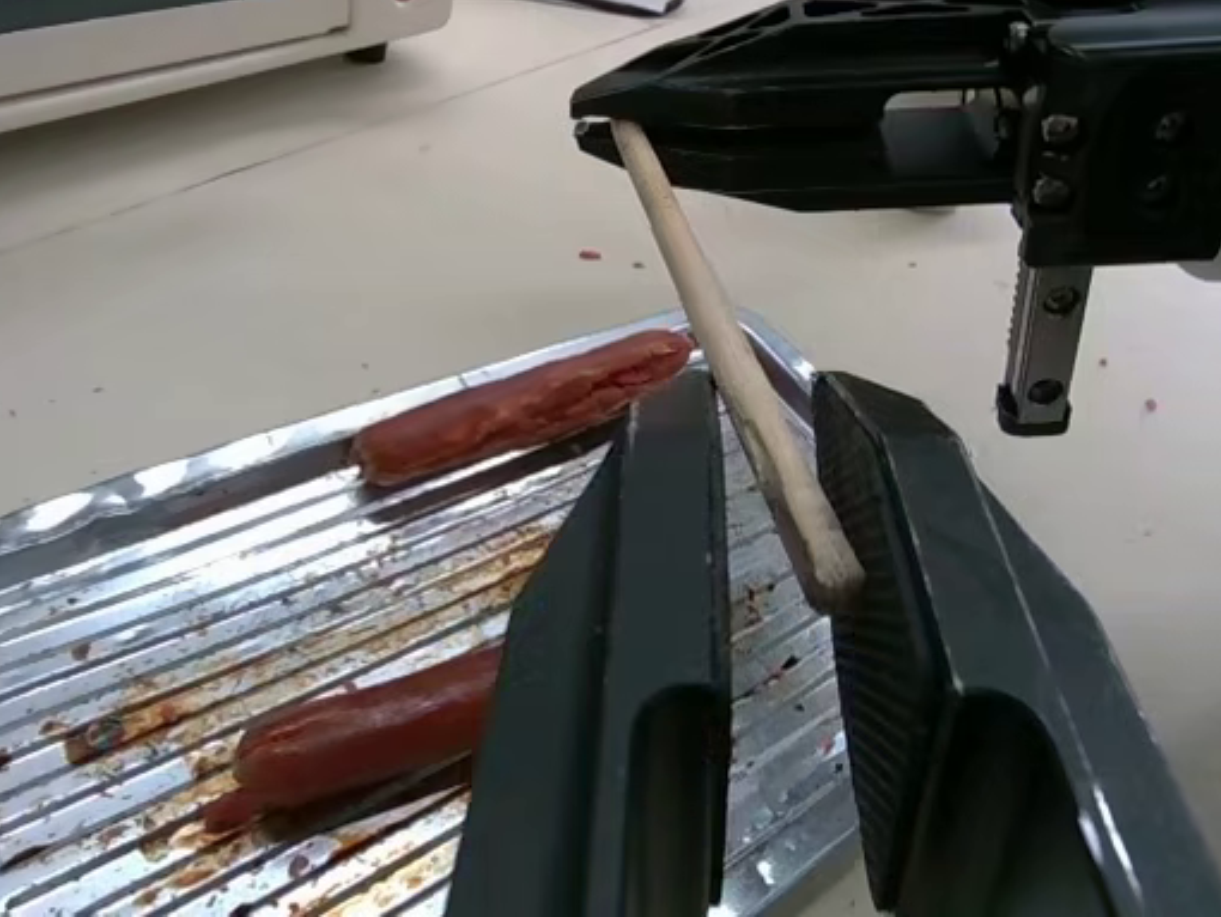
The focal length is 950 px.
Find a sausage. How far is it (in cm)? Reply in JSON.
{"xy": [544, 403], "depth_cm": 23.6}
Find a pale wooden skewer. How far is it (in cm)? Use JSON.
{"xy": [815, 544], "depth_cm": 7.8}
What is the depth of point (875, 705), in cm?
7.0
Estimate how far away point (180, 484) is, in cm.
20.5
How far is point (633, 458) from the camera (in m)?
0.076
